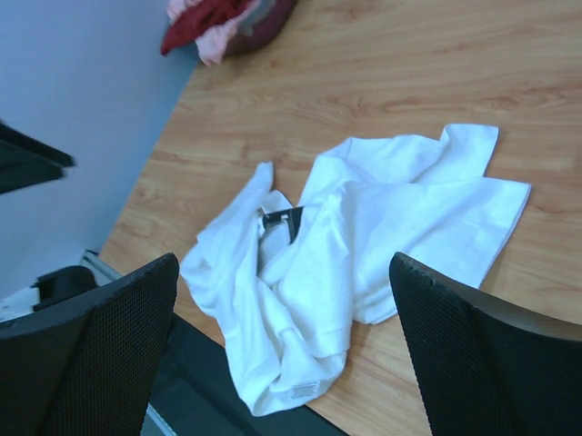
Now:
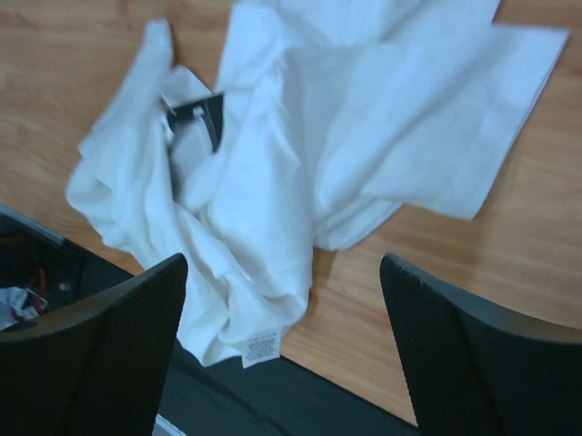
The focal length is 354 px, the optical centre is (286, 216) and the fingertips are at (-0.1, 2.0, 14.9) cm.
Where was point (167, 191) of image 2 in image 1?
[253, 267]
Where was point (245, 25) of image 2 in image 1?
[323, 167]
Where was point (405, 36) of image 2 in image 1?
[425, 181]
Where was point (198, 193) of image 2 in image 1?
[275, 271]
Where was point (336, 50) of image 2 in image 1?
[380, 185]
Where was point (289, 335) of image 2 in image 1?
[328, 395]
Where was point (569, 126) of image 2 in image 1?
[540, 243]
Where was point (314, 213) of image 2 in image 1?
[355, 289]
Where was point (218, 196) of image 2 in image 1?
[288, 274]
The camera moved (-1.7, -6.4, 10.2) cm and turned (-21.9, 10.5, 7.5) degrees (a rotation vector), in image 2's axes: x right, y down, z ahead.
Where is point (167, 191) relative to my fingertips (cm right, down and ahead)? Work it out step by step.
In image 1: (253, 267)
Lens distortion: small
With the camera's turn undone = (253, 267) rotated by (21.9, -10.5, -7.5) degrees = (182, 138)
Disparity in y = 138 - 191 = -53 px
Pixels from centre = 138 - 216 = -78 px
Depth = (focal length * move down - pixels from centre * move ahead) / disparity = (354 * (-6.4) - (-78) * 10.2) / (-53) = (-2265.6 - (-795.6)) / (-53) = -1470 / (-53) = 27.7 cm
Right of the camera = (x - centre x) * depth / focal length = (167 - 286) * 27.7 / 354 = -9.3 cm
Down from the camera = (y - centre y) * depth / focal length = (191 - 216) * 27.7 / 354 = -2.0 cm
From the fingertips = (right, down, depth) - fingertips = (-9.3, -2.0, 27.7) - (-0.1, 2.0, 14.9) = (-9.2, -4.0, 12.8) cm
Between the fingers? no
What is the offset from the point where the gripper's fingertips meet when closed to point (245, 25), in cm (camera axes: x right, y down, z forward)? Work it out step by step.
In image 1: (323, 167)
Lens distortion: small, but there's too little parallax to triangulate reliably
Depth by eye ~ 27.8 cm
Right of the camera ~ -3.3 cm
Down from the camera ~ -15.2 cm
From the fingertips = (right, down, depth) - fingertips = (-3.3, -15.2, 27.8) - (-0.1, 2.0, 14.9) = (-3.2, -17.2, 12.9) cm
Between the fingers? no
